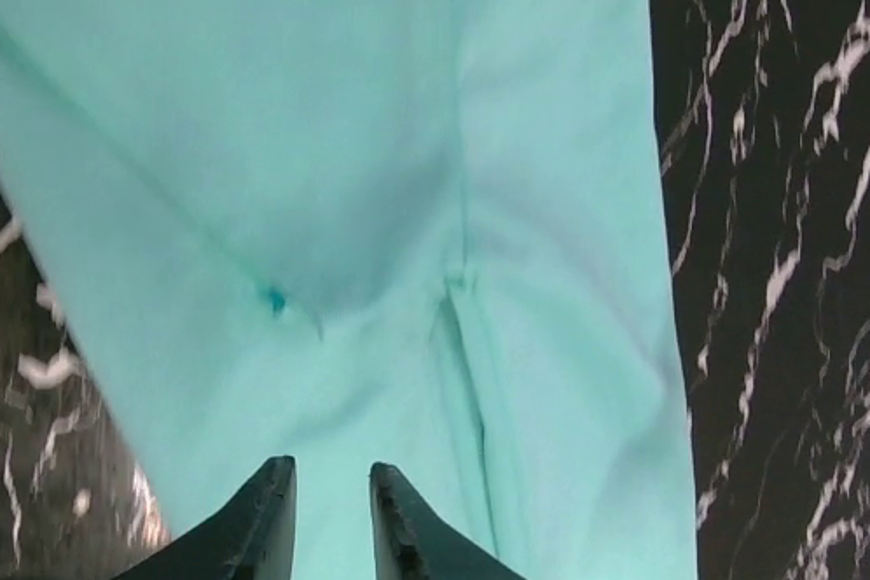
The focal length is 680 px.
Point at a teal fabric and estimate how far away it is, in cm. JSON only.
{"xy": [336, 205], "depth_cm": 21.7}
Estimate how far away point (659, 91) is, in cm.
25.8
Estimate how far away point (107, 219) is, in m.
0.199
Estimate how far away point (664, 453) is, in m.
0.322
